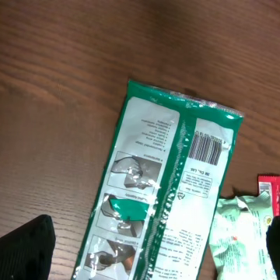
Question: Tell me the sideways distance I'd have to cover to line up with the packet @ (165,194).
Answer: right: 6 mm

Question: Report the distance the packet @ (165,194) lies ahead of the fingertips along the gripper's heading.
A) 156 mm
B) 304 mm
Answer: A)

